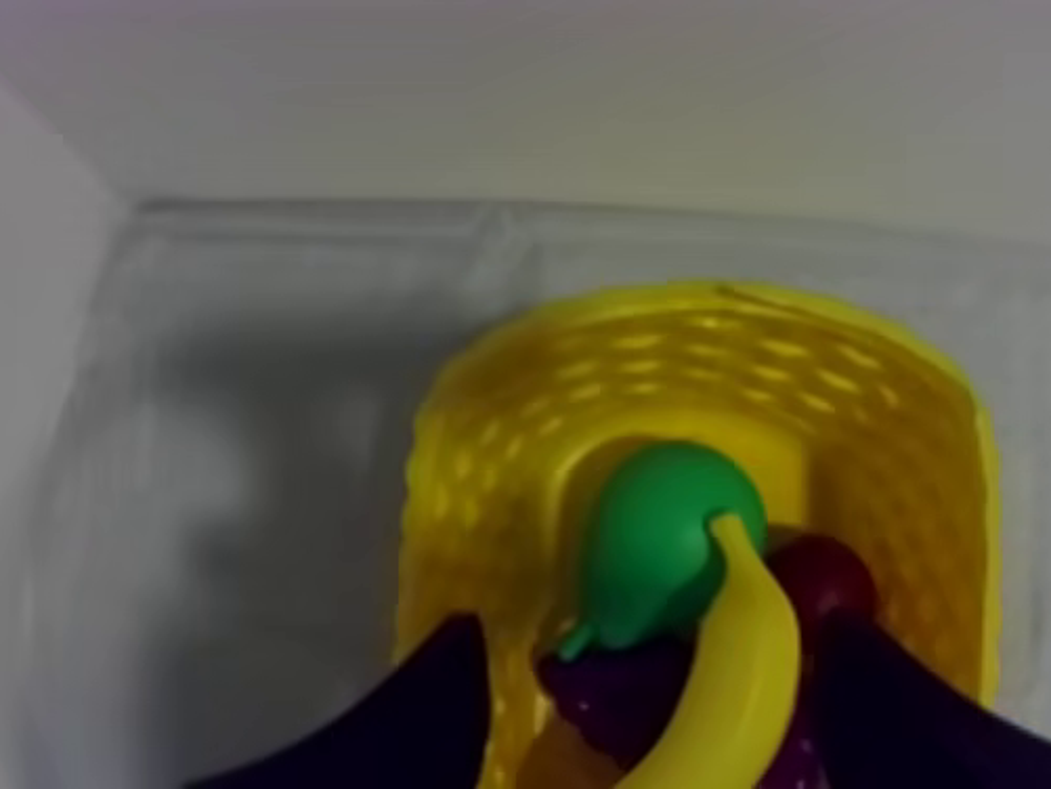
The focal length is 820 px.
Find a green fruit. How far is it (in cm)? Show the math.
Location: (651, 563)
Edges: (654, 633), (698, 445)
Size in the image = sqrt((698 - 654)^2 + (633 - 445)^2) = 193 px
Physical size: about 7.6 cm
Distance from the camera = focal length * physical size / size in the image = 820 * 7.6 / 193 = 32.3 cm
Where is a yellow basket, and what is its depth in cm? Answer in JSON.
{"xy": [758, 370], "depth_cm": 32.9}
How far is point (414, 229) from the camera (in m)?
0.418
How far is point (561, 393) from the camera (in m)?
0.319
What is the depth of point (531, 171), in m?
0.393
